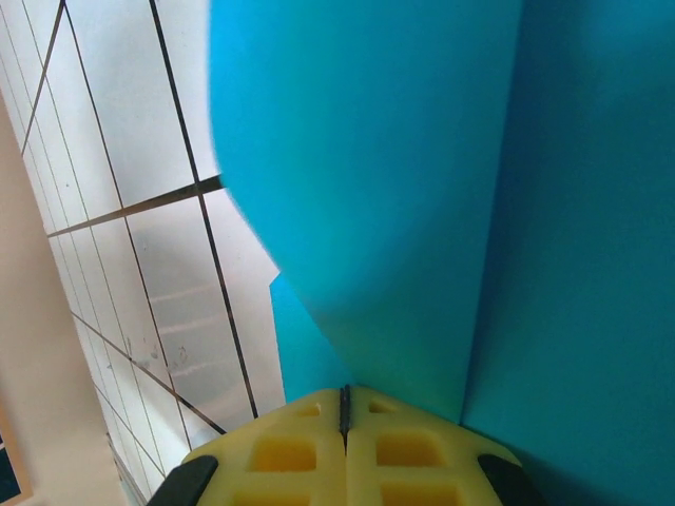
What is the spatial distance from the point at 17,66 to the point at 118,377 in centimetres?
27.8

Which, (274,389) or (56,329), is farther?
(56,329)

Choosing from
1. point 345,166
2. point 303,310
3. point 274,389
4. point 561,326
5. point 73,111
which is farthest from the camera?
point 73,111

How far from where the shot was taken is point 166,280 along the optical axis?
18.2 centimetres

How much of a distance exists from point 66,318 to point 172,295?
1.581 feet

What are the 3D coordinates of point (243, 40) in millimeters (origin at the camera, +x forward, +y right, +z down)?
(88, -20, -46)

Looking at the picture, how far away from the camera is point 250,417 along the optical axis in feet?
0.487

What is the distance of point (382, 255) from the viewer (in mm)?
74

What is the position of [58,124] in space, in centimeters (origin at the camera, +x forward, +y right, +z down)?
(27.9, -18.9, -9.0)

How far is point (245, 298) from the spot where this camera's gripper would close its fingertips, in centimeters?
4.9

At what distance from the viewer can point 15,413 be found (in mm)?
533

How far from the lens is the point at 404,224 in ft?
0.224

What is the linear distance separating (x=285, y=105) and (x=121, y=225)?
0.169m

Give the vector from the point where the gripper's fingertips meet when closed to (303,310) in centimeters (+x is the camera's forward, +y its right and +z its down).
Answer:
(0.5, -1.0, -2.2)

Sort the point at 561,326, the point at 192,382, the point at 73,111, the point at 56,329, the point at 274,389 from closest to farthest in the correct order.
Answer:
the point at 561,326, the point at 274,389, the point at 192,382, the point at 73,111, the point at 56,329

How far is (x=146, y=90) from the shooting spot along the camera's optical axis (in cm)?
14.3

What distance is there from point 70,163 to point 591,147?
1.056ft

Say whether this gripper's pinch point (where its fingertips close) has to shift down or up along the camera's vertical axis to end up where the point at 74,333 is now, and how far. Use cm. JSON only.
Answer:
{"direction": "down", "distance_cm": 6.9}

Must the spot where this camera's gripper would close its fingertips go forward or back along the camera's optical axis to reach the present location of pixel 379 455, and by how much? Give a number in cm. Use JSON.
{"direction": "back", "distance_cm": 2.3}

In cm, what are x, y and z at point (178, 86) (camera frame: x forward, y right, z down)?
(12.2, -4.7, -5.0)

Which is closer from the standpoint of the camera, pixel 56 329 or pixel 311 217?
pixel 311 217

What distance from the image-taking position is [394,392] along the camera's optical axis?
83 millimetres

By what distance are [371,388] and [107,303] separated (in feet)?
0.956

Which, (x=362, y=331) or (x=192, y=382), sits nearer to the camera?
(x=362, y=331)

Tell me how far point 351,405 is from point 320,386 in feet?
0.078

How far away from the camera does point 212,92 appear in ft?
0.350

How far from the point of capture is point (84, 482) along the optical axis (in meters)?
0.587
